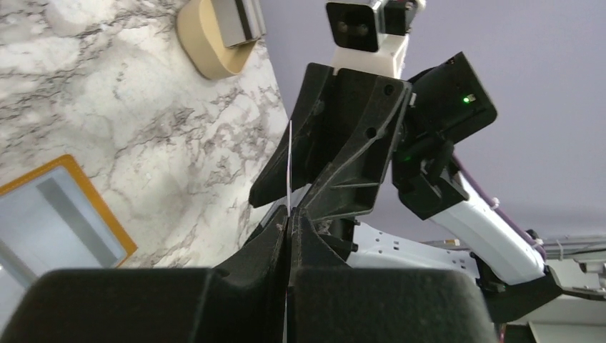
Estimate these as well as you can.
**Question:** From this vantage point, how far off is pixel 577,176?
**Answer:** 63.8 cm.

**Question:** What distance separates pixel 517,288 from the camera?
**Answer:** 41.5 cm.

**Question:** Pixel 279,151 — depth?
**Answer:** 22.1 cm.

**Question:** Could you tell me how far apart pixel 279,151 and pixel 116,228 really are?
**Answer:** 17.0 cm.

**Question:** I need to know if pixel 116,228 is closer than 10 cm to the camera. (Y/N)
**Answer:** N.

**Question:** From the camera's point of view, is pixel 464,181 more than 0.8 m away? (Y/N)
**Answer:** N.

